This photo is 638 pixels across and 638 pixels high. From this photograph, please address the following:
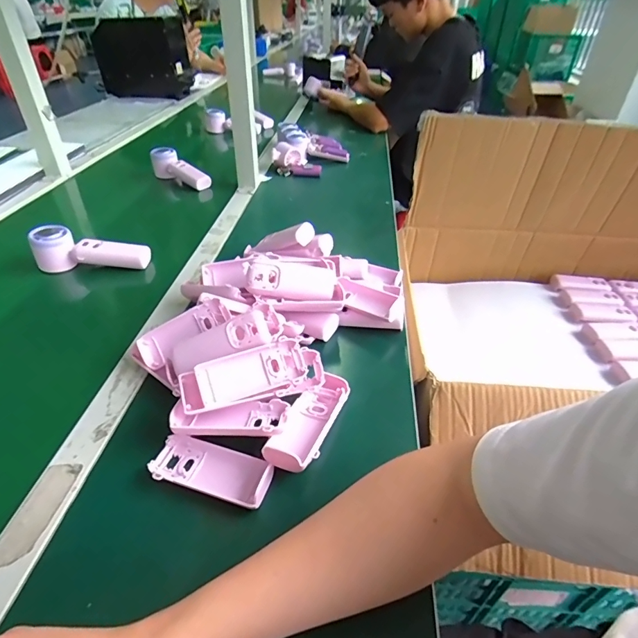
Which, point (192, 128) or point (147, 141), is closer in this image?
point (147, 141)

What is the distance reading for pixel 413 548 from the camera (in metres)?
0.284

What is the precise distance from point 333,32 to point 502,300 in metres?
2.240

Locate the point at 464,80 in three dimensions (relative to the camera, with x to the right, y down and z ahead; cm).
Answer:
(44.2, -72.3, 126.4)

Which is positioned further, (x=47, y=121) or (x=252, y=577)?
(x=47, y=121)

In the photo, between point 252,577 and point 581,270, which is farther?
point 581,270

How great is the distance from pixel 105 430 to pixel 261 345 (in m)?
0.173

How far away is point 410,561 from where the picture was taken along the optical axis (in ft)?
0.928

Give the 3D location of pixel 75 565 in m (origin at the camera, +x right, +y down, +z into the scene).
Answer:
(-0.190, 0.192, 0.326)

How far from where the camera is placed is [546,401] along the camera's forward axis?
47.7 centimetres

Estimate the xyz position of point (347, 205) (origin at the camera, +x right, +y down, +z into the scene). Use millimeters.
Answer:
(67, -272, 1002)

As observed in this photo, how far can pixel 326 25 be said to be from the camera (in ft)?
7.813

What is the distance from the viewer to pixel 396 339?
53.4 cm

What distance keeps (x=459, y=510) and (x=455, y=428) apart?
7.65 inches

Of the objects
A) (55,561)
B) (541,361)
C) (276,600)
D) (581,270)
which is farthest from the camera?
(581,270)

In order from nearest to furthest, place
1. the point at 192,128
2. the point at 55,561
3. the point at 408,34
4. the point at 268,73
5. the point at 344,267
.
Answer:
the point at 55,561 → the point at 344,267 → the point at 408,34 → the point at 192,128 → the point at 268,73

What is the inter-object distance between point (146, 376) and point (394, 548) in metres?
0.318

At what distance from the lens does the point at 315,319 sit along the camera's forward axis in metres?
0.515

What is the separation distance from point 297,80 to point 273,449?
187.1 cm

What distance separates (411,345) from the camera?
0.519 meters

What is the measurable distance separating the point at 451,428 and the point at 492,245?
1.670 ft

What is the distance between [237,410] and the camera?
408mm

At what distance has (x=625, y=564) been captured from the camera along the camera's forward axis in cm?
22.2
